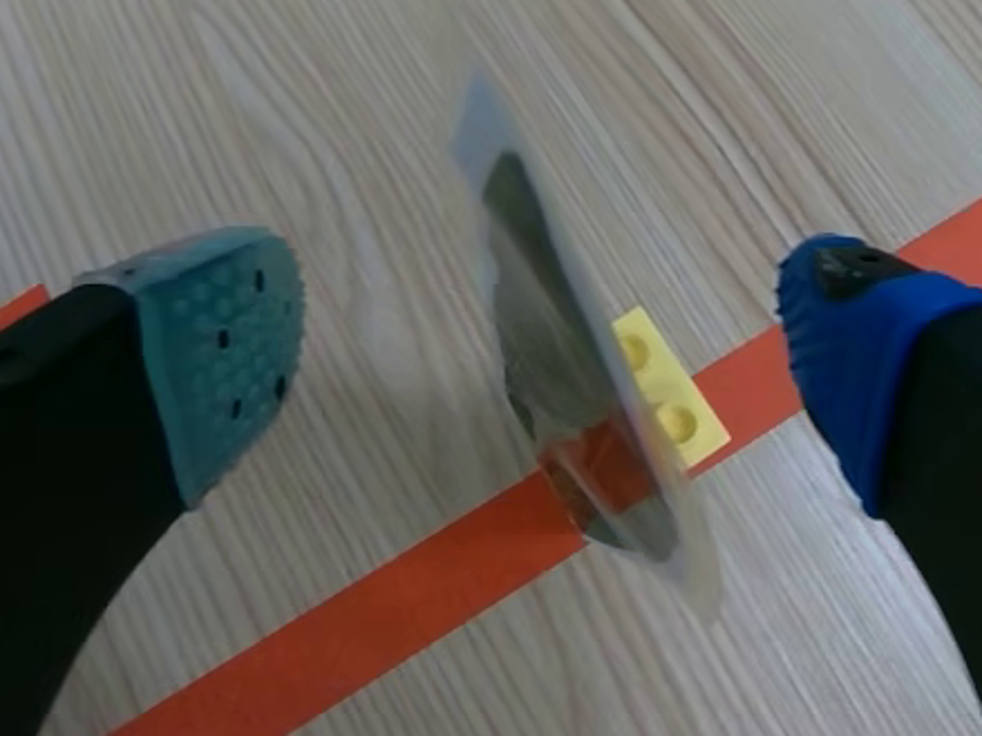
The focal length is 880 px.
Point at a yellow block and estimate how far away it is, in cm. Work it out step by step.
Location: (690, 421)
Opposite edges: (624, 317), (710, 455)
Size in the image = √((710 - 624)² + (455 - 317)²) = 163 px
True size ≈ 3.9 cm
Depth = focal length · true size / size in the image = 880 · 3.9 / 163 = 21.1 cm
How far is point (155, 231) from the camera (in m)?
0.220
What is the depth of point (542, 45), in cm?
23.7
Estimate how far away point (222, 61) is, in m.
0.235
